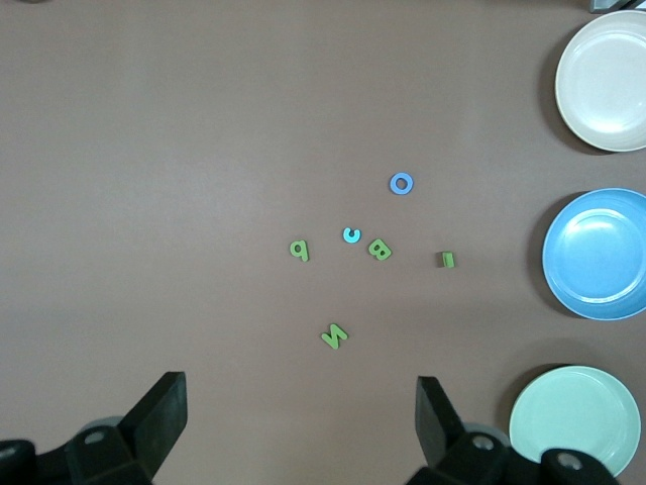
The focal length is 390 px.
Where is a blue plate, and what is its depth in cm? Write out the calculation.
Location: (596, 241)
Edges: (594, 191), (594, 318)
Span in pixels = 318 - 191 = 127 px
Actual span ≈ 19.1 cm
Distance from the camera = focal length * actual span / span in pixels = 390 * 19.1 / 127 = 58.7 cm
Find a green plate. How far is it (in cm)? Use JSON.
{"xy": [572, 408], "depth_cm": 60.9}
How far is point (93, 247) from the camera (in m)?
0.612
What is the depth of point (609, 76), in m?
0.578
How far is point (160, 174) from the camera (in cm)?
60.3
